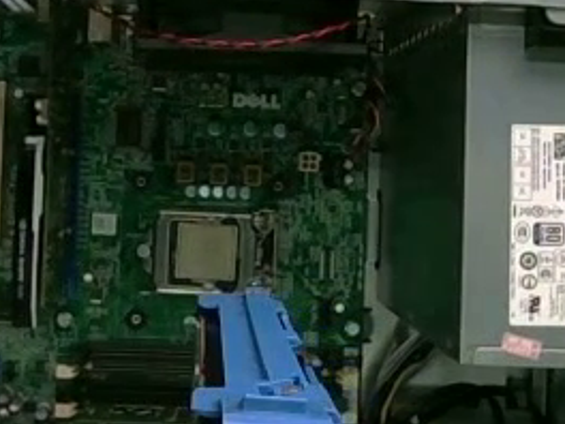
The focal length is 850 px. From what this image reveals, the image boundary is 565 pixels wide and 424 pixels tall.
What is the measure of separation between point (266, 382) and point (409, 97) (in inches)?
10.96

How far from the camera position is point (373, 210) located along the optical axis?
1.567ft

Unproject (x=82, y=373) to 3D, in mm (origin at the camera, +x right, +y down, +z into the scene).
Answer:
(-107, 86, 452)

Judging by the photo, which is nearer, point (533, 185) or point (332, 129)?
point (533, 185)

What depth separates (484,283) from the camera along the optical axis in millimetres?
336

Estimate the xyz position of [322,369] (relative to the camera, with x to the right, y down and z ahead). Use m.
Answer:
(0.020, 0.084, 0.470)

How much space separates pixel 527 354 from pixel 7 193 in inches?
10.66

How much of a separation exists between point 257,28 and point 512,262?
0.133m

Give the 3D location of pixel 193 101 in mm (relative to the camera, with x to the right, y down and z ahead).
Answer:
(-49, -60, 458)

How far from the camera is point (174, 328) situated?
18.24 inches

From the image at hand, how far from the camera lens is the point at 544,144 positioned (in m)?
0.335

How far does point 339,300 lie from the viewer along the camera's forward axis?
473 mm

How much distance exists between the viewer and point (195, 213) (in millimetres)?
456

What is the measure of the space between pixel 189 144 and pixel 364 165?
0.319 ft

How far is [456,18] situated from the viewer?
13.51 inches

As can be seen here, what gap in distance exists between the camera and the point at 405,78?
430mm

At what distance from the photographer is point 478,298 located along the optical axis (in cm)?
33.6

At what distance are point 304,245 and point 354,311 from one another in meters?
0.045

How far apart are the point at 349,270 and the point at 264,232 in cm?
5.2
